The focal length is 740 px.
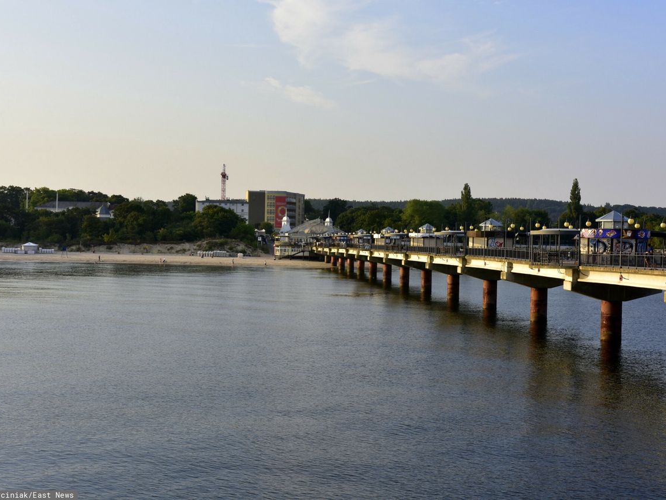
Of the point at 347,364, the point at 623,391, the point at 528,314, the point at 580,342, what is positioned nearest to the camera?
the point at 623,391

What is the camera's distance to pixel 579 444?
26.4 metres

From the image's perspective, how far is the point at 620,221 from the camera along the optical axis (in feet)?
167

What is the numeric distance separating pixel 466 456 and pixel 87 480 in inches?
484

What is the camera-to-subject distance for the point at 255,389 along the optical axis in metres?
34.1

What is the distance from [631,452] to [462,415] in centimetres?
673

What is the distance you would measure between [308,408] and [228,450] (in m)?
6.19

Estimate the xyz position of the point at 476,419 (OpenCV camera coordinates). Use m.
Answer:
(5.72, 6.77, 29.44)

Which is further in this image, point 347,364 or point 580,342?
point 580,342

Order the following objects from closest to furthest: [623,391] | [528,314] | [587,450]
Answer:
[587,450]
[623,391]
[528,314]

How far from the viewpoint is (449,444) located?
86.4 ft

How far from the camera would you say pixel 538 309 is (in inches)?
2316

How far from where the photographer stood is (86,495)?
832 inches

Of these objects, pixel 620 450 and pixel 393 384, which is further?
pixel 393 384

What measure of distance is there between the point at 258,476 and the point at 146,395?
37.2ft

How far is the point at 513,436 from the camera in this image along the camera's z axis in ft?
89.1

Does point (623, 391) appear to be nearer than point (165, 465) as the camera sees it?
No

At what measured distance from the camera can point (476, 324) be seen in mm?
61171

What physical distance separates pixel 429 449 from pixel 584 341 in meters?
29.3

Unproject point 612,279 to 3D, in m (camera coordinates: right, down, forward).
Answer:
(14.94, 1.60, 39.62)

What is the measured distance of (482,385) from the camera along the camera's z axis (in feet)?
118

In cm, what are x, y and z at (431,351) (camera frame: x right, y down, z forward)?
(621, 636, 4631)

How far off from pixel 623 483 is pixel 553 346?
88.2 ft
